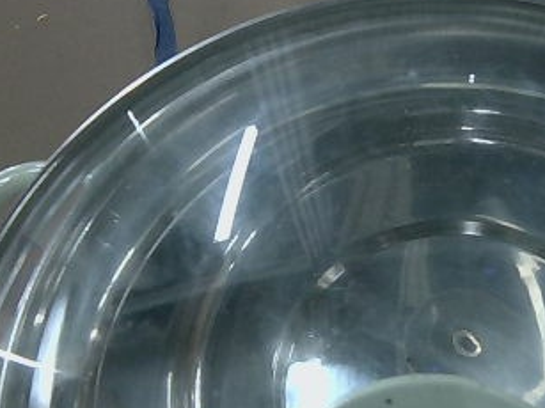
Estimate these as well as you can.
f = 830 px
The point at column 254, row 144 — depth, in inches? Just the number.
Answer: 9.1
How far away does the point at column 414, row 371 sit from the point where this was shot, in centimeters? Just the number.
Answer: 28.5
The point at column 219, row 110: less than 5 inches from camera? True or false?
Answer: False
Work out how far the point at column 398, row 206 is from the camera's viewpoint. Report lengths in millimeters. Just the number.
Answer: 263
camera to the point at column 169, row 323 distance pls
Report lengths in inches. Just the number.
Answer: 10.1
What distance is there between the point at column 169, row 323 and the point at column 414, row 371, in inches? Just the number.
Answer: 3.5
